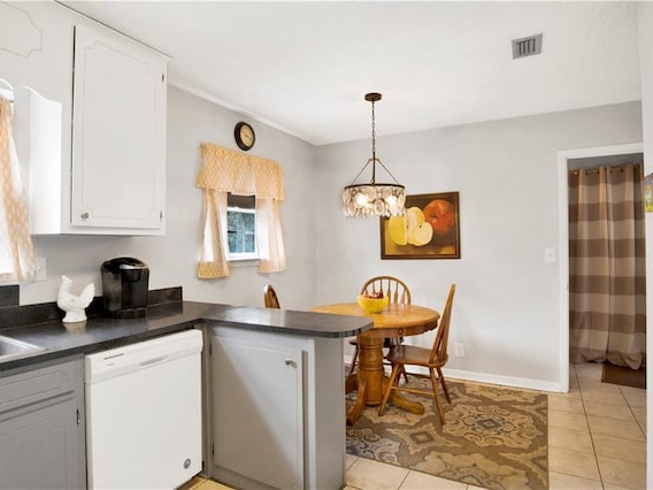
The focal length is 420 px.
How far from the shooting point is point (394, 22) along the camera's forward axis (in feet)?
6.74

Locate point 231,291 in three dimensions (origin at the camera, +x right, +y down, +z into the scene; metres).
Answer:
(-0.75, 0.37, 3.29)

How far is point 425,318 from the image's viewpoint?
2.92m

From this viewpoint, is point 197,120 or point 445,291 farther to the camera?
point 445,291

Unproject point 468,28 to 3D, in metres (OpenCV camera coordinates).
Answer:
(0.71, -1.09, 2.13)

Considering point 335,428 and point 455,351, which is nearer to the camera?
point 335,428

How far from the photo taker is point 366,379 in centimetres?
311

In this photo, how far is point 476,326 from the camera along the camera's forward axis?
382 cm

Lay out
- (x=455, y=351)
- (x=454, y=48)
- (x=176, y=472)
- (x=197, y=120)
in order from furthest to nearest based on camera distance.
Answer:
(x=455, y=351), (x=197, y=120), (x=454, y=48), (x=176, y=472)

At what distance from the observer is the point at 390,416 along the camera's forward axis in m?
2.99

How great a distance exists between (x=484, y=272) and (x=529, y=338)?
2.18 feet

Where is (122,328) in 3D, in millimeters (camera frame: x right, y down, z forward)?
(-952, 389, 1929)

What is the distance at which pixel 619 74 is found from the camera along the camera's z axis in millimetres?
2739

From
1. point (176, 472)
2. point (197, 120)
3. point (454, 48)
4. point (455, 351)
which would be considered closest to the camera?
point (176, 472)

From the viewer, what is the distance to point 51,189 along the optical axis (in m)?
1.90

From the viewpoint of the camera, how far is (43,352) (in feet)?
4.85

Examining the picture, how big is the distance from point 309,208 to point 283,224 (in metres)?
0.53

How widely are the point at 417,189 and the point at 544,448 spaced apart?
7.71 ft

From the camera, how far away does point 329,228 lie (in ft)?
14.7

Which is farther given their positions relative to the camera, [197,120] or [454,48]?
[197,120]

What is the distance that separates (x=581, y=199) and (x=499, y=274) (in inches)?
55.4

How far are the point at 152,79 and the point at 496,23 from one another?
71.5 inches

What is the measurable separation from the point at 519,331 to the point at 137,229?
10.3 ft
